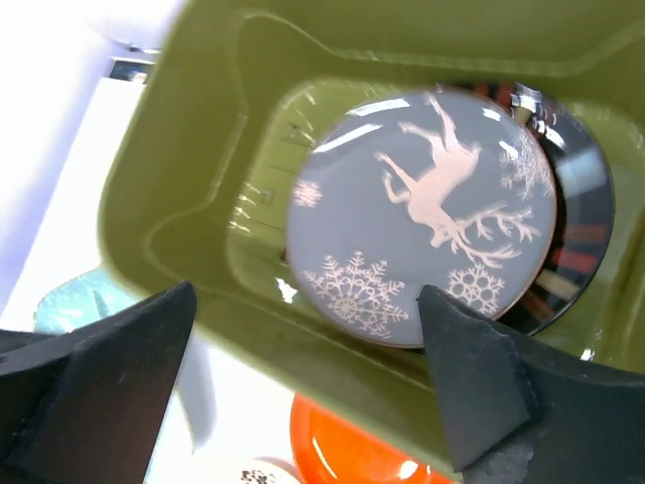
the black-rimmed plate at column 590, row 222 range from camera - 25.8 cm
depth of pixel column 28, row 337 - 39.4 cm
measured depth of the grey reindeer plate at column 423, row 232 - 30.2 cm
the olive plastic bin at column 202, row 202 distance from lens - 39.4 cm
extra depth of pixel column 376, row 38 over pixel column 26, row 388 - 26.8 cm
